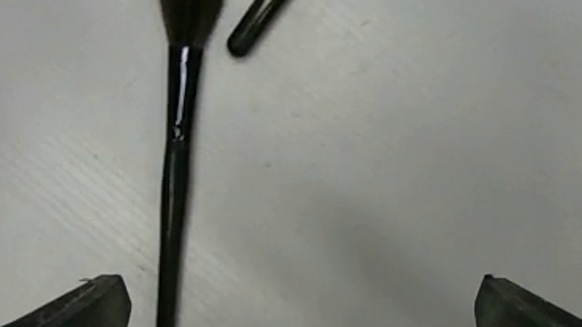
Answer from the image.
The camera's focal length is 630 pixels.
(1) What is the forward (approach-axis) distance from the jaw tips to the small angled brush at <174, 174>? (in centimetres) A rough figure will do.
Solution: 10cm
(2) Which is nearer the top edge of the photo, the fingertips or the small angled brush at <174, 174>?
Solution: The small angled brush at <174, 174>
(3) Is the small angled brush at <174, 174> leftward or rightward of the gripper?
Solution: Left
